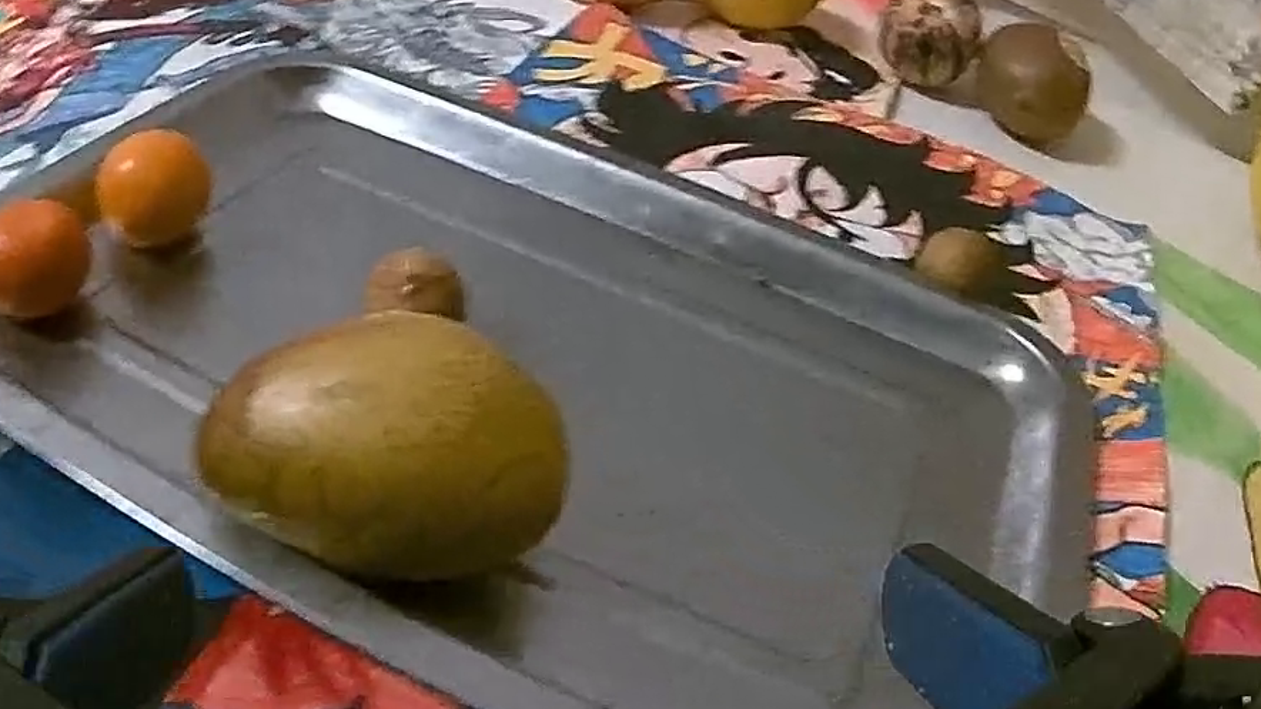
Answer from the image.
Getting the large yellow-green fruit located at x=387, y=444 to the small brown round fruit located at x=1029, y=70 means moving it which way on screen, right or left?
=> right
For moving the metal tray located at x=776, y=405 to the small brown round fruit located at x=1029, y=70, state the direction in the image: up or down.
=> up
To put the metal tray located at x=776, y=405 where the small brown round fruit located at x=1029, y=70 is, should it go right or left in the photo?
=> right
Is the large yellow-green fruit located at x=387, y=444 narrow enough to fit between fingers with a 10 cm opening? True or false?
=> true
